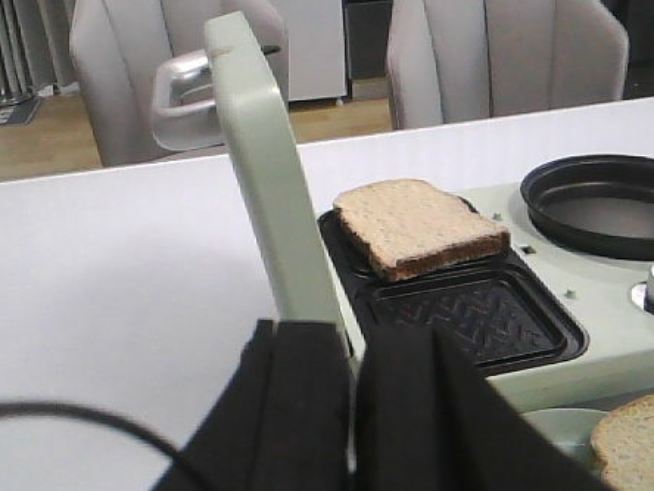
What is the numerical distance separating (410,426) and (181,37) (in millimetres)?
1714

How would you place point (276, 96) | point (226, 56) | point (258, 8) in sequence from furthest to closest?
1. point (258, 8)
2. point (226, 56)
3. point (276, 96)

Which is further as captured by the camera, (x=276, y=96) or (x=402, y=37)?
(x=402, y=37)

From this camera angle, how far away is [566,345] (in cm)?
44.8

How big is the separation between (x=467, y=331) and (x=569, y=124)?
0.57 meters

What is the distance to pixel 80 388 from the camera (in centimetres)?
54.1

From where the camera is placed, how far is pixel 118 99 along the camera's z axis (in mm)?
1600

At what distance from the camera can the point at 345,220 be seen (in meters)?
0.58

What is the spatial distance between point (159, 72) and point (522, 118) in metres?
0.64

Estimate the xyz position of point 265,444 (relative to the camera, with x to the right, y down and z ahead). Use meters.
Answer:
(-0.007, 0.023, 0.086)

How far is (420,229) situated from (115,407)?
0.830ft

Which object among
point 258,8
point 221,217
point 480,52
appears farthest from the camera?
point 258,8

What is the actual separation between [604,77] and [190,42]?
3.054 ft

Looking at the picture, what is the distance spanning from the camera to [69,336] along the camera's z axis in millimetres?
599

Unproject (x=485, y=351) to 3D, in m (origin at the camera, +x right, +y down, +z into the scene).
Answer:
(0.100, 0.067, 0.455)

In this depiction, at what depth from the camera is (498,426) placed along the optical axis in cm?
8.5

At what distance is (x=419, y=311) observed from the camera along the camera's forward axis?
0.50 m

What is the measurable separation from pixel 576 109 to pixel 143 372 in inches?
28.33

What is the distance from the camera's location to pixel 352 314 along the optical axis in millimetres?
490

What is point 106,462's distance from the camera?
0.47 m

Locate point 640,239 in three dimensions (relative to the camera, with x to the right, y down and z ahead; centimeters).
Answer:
(22.6, -0.4, 51.4)

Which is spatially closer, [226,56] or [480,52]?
[226,56]

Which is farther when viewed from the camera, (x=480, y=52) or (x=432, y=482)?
(x=480, y=52)
